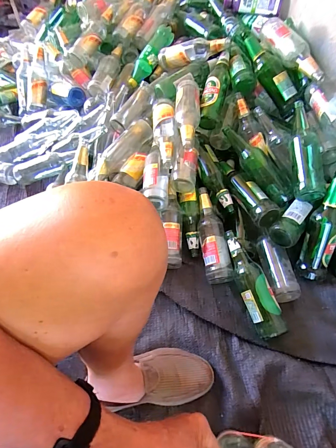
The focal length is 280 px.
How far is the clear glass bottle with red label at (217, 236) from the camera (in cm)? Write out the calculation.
Edge pixels: (200, 188), (222, 283)
Physical size ≈ 26.6 cm
Size in pixels = √((222 - 200)² + (283 - 188)²) = 98 px
Distance = focal length × physical size / size in pixels = 280 × 26.6 / 98 = 76.0 cm
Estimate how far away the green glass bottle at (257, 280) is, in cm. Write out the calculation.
Edge pixels: (226, 231), (276, 336)
Physical size ≈ 28.3 cm
Size in pixels = √((276 - 226)² + (336 - 231)²) = 116 px
Distance = focal length × physical size / size in pixels = 280 × 28.3 / 116 = 68.3 cm
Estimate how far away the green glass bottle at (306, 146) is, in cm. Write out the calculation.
Edge pixels: (301, 100), (309, 202)
Physical size ≈ 26.2 cm
Size in pixels = √((309 - 301)² + (202 - 100)²) = 102 px
Distance = focal length × physical size / size in pixels = 280 × 26.2 / 102 = 71.9 cm
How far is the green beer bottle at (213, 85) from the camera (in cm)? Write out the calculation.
Edge pixels: (227, 51), (203, 129)
Physical size ≈ 24.4 cm
Size in pixels = √((227 - 203)² + (129 - 51)²) = 82 px
Distance = focal length × physical size / size in pixels = 280 × 24.4 / 82 = 83.3 cm
